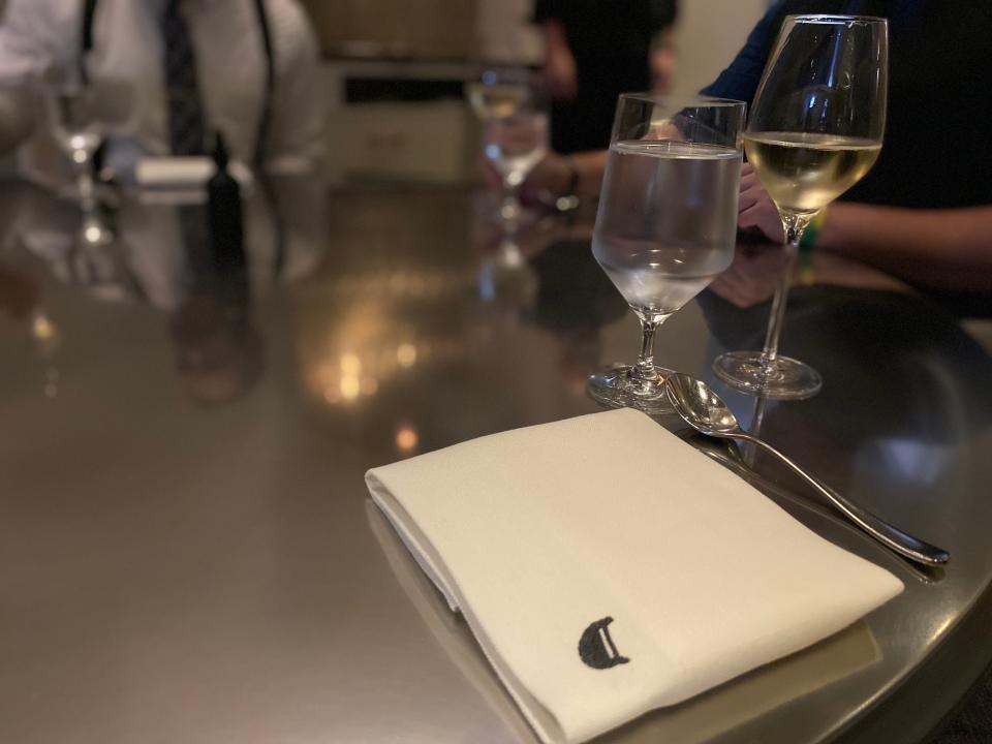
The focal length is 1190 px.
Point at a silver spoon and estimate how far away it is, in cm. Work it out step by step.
Location: (727, 428)
Opposite edges: (665, 384), (944, 562)
Size in the image = sqrt((944 - 665)^2 + (562 - 384)^2) = 331 px
Actual size ≈ 18.2 cm
Depth = focal length * actual size / size in the image = 1190 * 18.2 / 331 = 65.4 cm
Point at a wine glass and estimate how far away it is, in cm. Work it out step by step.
Location: (809, 158)
Opposite edges: (763, 394), (840, 16)
Size in the image = sqrt((840 - 763)^2 + (394 - 16)^2) = 386 px
Actual size ≈ 22.3 cm
Depth = focal length * actual size / size in the image = 1190 * 22.3 / 386 = 68.7 cm
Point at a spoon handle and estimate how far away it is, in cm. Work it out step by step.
Location: (864, 517)
Opposite edges: (742, 434), (944, 562)
Size in the image = sqrt((944 - 742)^2 + (562 - 434)^2) = 239 px
Actual size ≈ 11.6 cm
Depth = focal length * actual size / size in the image = 1190 * 11.6 / 239 = 57.8 cm
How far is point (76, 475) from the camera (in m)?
0.62
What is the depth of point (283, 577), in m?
0.56
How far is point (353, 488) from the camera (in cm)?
61.8
